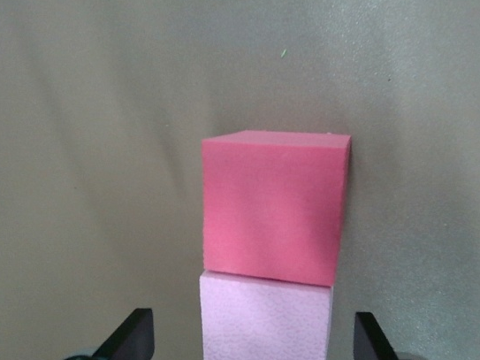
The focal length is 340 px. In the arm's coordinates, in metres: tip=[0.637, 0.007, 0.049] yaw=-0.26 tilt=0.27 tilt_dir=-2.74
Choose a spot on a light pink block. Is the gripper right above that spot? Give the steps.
Light pink block: at (267, 338)
Spot straight below the gripper: (254, 328)
Error right in the image ≈ 0.007 m
Error up in the image ≈ 0.000 m
Image right, in the arm's axes = (cos(yaw), sin(yaw)) = (cos(-0.26), sin(-0.26)) = (0.966, -0.257)
Image up, in the arm's axes = (-sin(yaw), cos(yaw)) = (0.257, 0.966)
Move = error right * image right + error up * image up = 0.007 * (0.966, -0.257) + 0.000 * (0.257, 0.966) = (0.007, -0.002) m
Goal = tip + move = (0.637, 0.007) + (0.007, -0.002) = (0.644, 0.005) m
Length of the move = sqrt(0.007^2 + (-0.002)^2) = 0.007 m
Lined up (within 0.02 m)? 0.007 < 0.02, so yes
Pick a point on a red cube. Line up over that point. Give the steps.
Red cube: at (275, 203)
Spot straight below the gripper: (254, 328)
Error right in the image ≈ 0.012 m
Error up in the image ≈ 0.064 m
Image right, in the arm's axes = (cos(yaw), sin(yaw)) = (cos(-0.26), sin(-0.26)) = (0.966, -0.257)
Image up, in the arm's axes = (-sin(yaw), cos(yaw)) = (0.257, 0.966)
Move = error right * image right + error up * image up = 0.012 * (0.966, -0.257) + 0.064 * (0.257, 0.966) = (0.028, 0.059) m
Goal = tip + move = (0.637, 0.007) + (0.028, 0.059) = (0.665, 0.066) m
Length of the move = sqrt(0.028^2 + 0.059^2) = 0.065 m
Lined up already (within 0.02 m)? 0.065 >= 0.02, so no
